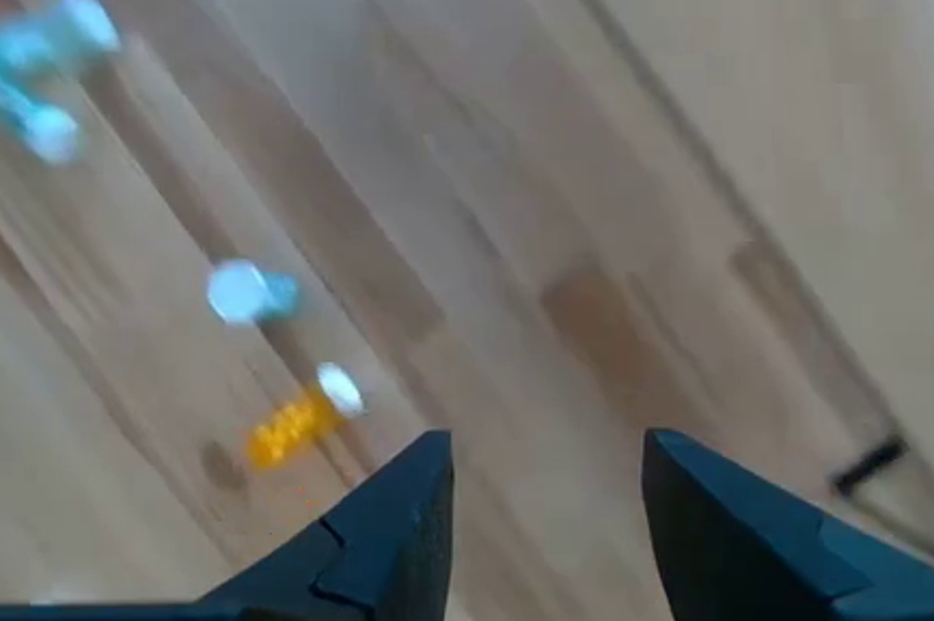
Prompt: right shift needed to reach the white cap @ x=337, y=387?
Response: no

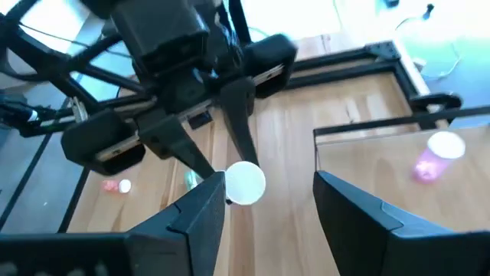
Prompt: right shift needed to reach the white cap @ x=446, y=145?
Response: yes

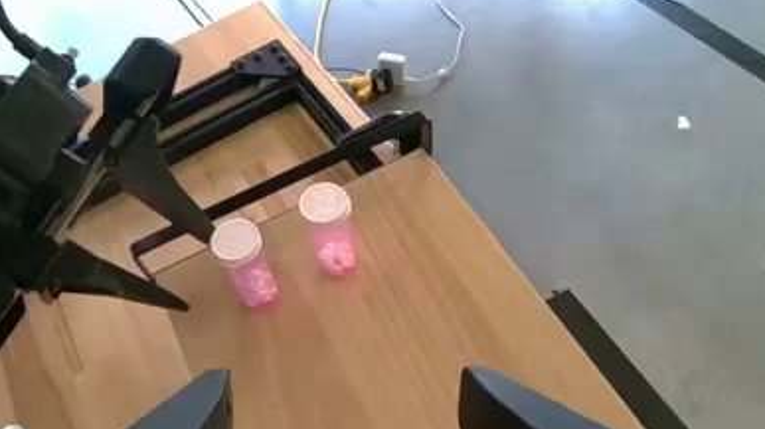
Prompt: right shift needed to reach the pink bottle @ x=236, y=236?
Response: no

